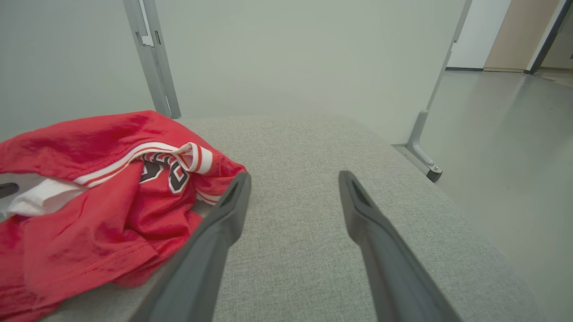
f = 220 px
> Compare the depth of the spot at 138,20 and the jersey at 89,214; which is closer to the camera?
The jersey at 89,214
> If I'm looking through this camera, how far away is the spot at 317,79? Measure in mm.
759 millimetres
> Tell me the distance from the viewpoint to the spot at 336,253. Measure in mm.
214 millimetres
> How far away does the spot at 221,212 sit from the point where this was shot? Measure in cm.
8.4 centimetres
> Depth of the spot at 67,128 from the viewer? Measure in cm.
21.6 centimetres
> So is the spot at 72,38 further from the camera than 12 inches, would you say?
Yes
